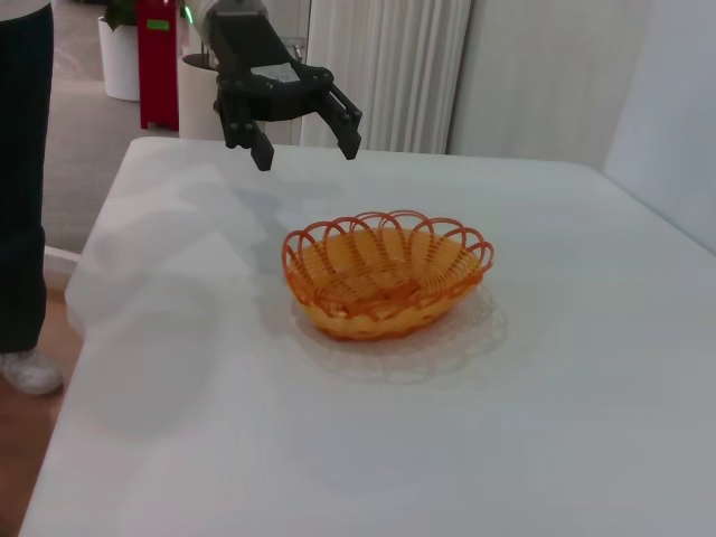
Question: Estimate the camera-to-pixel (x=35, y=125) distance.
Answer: 1253 millimeters

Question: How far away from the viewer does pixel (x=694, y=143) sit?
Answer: 730 millimeters

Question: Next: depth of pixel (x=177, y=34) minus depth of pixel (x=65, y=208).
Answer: 433 millimeters

